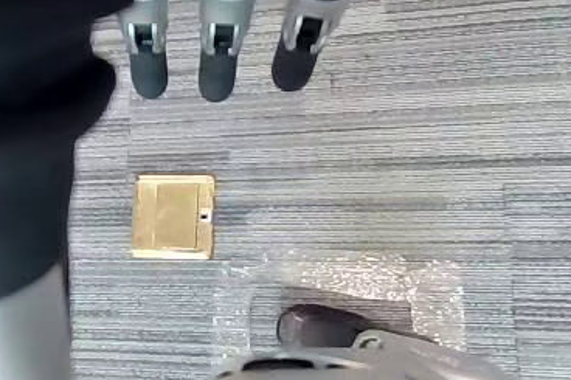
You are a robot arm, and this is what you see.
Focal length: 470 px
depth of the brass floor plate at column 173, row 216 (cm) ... 62.1
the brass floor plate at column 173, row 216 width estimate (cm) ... 11.1
